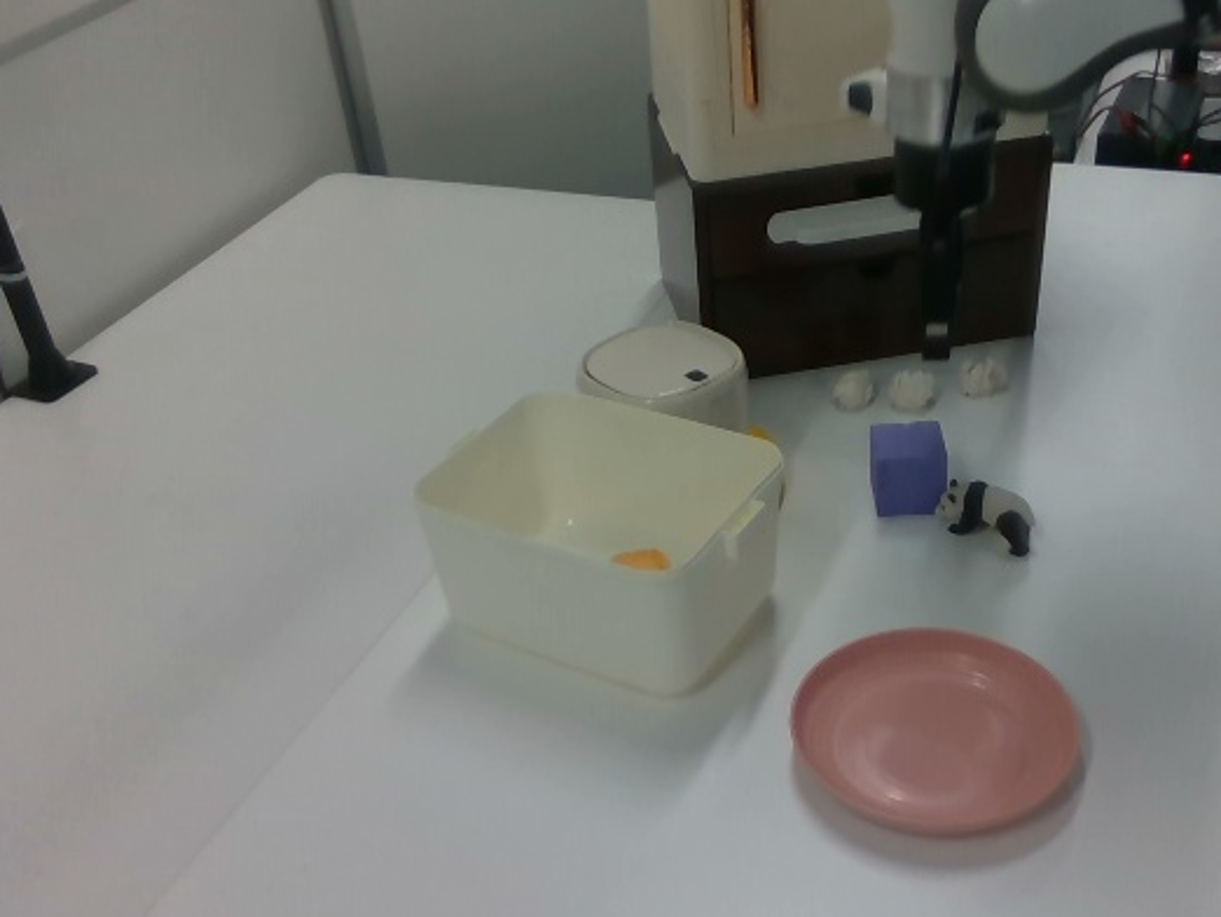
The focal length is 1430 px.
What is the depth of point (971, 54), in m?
0.904
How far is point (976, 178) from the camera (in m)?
1.055
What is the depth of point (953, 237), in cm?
107.2
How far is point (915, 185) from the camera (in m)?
1.063
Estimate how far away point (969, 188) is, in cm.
105.6
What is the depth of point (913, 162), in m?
1.055
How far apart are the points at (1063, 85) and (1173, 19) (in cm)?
7.3
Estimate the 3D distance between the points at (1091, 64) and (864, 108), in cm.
23.9
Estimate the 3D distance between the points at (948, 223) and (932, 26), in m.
0.146
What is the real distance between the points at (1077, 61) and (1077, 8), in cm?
3.2
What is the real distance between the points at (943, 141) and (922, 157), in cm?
2.4
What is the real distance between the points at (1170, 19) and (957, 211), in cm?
24.0
